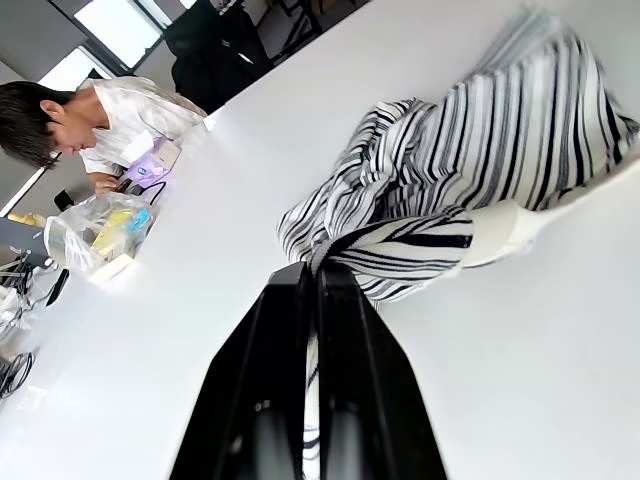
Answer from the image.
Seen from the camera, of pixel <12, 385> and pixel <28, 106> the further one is pixel <28, 106>.
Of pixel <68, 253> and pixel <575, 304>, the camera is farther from pixel <68, 253>.
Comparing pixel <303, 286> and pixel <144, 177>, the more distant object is pixel <144, 177>.
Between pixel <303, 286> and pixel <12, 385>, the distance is 88.9 cm.
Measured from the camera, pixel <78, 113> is 94.5 cm away.
